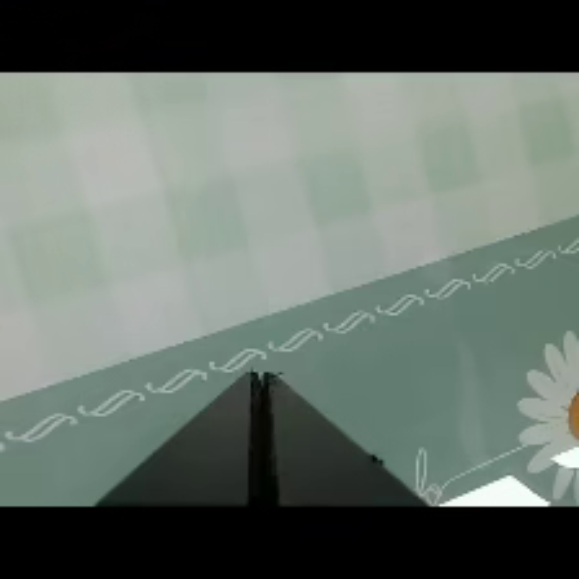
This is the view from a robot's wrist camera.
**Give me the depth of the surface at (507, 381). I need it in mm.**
399 mm

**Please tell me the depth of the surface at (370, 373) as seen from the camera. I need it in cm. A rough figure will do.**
37 cm

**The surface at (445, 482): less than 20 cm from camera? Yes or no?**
No

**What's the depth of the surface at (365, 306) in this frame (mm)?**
364 mm

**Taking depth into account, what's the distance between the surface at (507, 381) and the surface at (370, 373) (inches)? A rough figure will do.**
4 in

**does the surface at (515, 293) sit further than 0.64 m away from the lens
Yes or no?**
No

